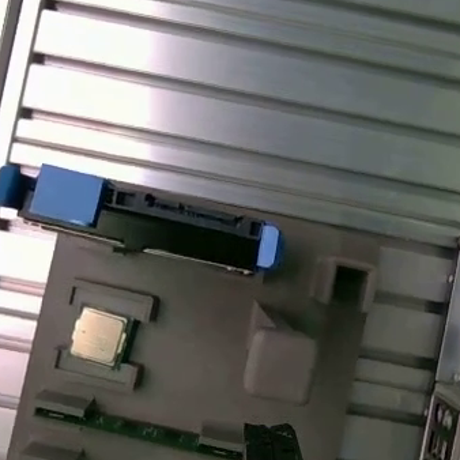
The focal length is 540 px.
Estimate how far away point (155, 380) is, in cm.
36.1
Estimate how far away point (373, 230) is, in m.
0.376
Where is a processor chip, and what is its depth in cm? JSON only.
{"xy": [100, 331], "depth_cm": 35.0}
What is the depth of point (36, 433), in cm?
35.7
